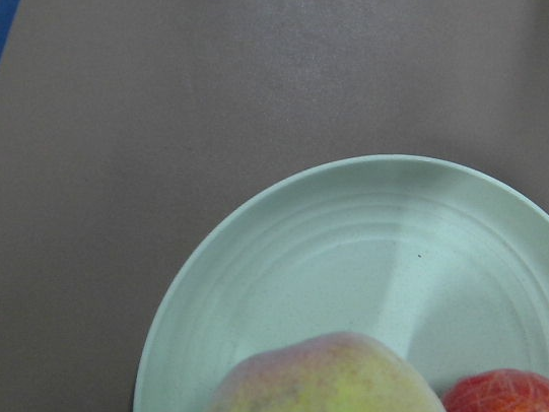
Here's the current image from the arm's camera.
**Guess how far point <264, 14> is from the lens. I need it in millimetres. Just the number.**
237

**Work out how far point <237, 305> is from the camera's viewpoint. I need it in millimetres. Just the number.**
219

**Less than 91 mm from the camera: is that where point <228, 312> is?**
No.

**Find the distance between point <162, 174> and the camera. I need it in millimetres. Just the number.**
229

